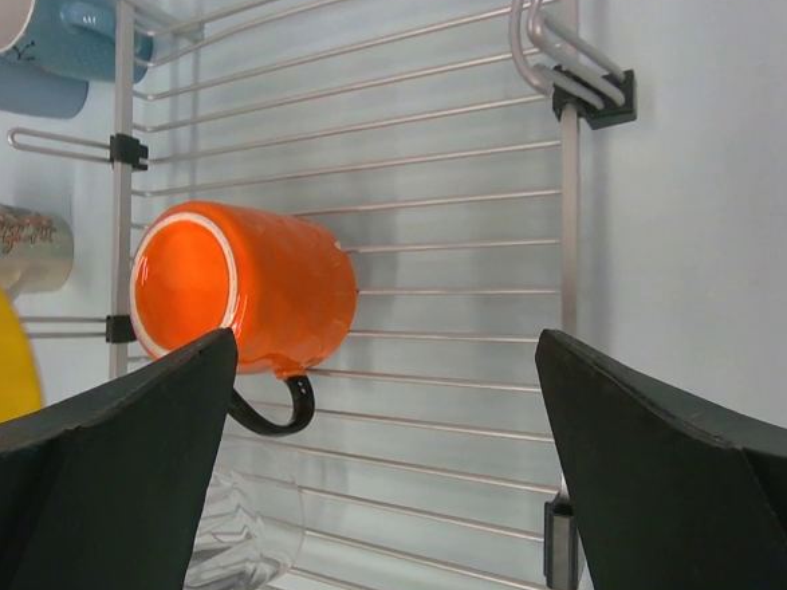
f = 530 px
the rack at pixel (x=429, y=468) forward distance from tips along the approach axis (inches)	1.2
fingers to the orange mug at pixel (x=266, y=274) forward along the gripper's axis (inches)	3.0
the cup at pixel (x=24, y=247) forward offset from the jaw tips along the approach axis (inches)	8.7
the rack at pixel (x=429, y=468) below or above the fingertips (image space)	below
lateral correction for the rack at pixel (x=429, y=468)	right
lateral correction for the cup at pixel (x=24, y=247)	left
